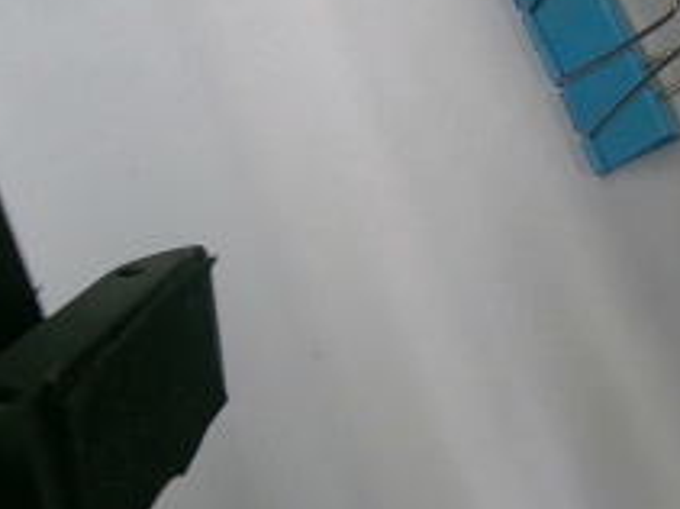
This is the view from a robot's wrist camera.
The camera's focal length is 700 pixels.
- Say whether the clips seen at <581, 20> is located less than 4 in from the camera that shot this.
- No.
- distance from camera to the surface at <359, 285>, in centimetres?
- About 21.6 cm.
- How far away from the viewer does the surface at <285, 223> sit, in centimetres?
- About 22.4 cm.
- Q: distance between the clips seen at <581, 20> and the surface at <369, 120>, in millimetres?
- About 70 mm.
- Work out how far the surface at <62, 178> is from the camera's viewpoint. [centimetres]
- About 24.6 cm.
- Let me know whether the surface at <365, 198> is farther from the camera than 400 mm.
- No.
